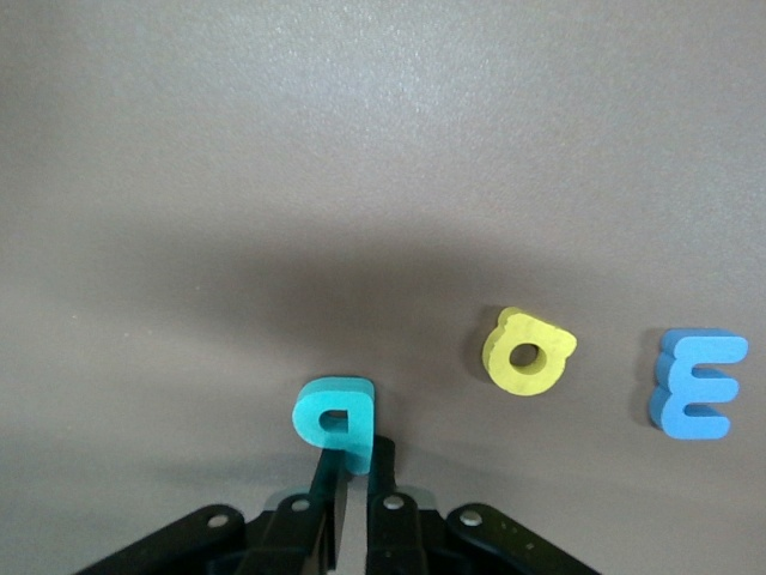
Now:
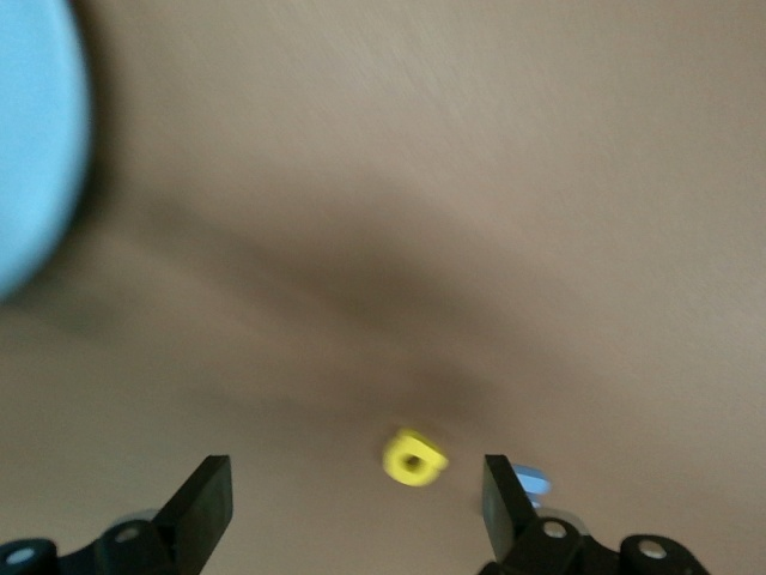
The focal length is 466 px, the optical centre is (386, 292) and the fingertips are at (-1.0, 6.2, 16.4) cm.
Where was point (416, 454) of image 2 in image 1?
[531, 341]
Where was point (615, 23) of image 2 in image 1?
out of view
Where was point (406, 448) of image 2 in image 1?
[515, 335]
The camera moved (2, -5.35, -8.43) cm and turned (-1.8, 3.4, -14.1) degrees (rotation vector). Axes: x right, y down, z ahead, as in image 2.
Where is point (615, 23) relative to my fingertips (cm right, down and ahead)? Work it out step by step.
Match in image 1: out of view, so can't triangulate
Depth: about 18.0 cm
Right of the camera: about 9.0 cm
Down from the camera: about -10.5 cm
From the fingertips = (right, down, depth) - fingertips = (9.0, -10.5, 18.0) - (-1.0, 6.2, 16.4) = (10.0, -16.7, 1.6) cm
If I closed now, would that point be between the fingertips? no
